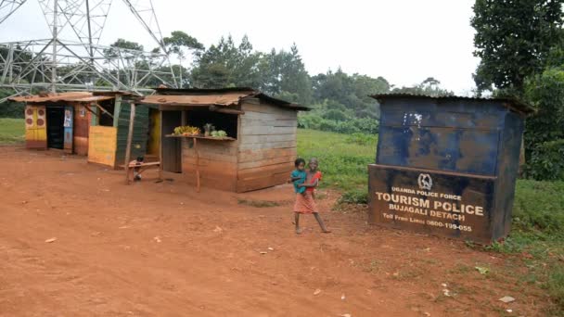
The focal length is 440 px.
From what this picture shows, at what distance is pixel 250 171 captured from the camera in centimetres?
1052

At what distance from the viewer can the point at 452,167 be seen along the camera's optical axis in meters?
6.33

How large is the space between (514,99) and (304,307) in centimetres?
397

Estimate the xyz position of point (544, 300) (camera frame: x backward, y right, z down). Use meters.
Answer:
(-4.39, 2.60, 1.41)

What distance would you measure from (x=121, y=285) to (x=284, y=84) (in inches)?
2254

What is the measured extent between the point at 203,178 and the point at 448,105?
243 inches

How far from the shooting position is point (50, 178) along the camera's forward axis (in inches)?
439

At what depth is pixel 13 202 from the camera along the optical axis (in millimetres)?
8391

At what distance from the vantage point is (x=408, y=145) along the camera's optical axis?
6.67 m

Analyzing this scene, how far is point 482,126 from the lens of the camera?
607 centimetres

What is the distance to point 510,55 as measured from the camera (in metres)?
13.0

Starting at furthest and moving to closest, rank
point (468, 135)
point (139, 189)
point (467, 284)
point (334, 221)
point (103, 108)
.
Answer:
point (103, 108) → point (139, 189) → point (334, 221) → point (468, 135) → point (467, 284)

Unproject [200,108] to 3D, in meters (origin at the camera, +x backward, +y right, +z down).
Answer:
(-11.24, -2.05, -1.26)

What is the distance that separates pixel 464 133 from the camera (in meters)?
6.20

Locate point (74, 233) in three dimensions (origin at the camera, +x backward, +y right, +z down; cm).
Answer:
(-646, -301, 109)

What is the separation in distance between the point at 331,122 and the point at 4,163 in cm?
3001

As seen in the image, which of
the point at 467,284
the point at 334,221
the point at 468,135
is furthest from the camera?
the point at 334,221

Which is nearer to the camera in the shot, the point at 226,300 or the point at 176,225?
the point at 226,300

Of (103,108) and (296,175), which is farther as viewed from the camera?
(103,108)

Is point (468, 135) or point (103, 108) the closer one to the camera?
point (468, 135)

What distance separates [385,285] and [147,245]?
3.16m

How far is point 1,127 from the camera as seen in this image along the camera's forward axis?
2498 cm

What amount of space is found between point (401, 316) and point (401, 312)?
73 mm
